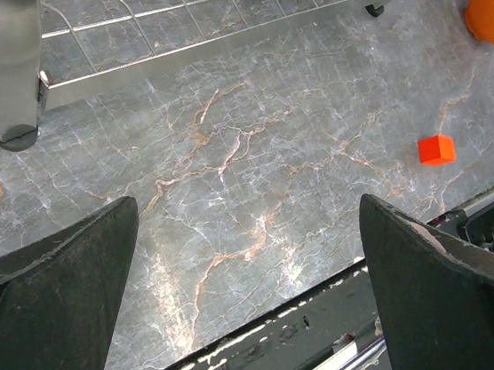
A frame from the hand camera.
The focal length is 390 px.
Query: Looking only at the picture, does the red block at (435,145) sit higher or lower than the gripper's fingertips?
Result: higher
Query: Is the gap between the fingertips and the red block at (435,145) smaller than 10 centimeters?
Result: no
